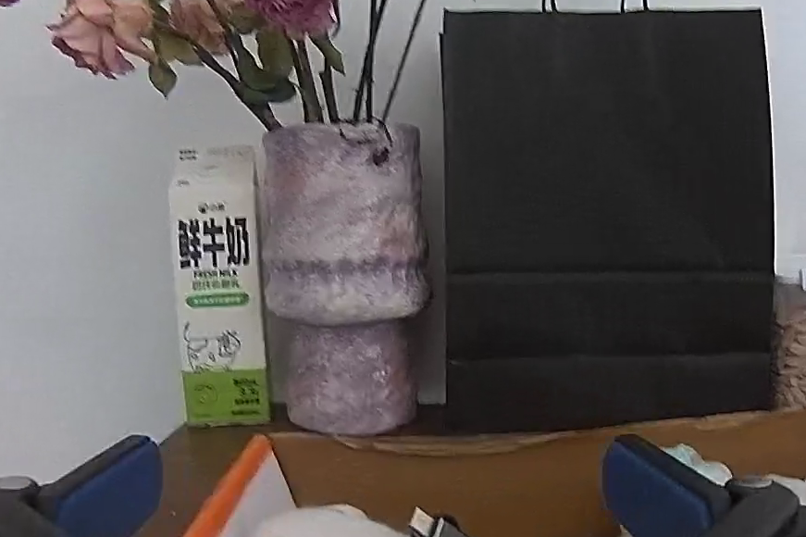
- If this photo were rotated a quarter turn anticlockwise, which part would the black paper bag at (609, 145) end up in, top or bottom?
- Top
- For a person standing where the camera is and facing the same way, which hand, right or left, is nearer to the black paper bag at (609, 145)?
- Right
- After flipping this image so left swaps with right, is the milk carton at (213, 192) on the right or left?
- Right
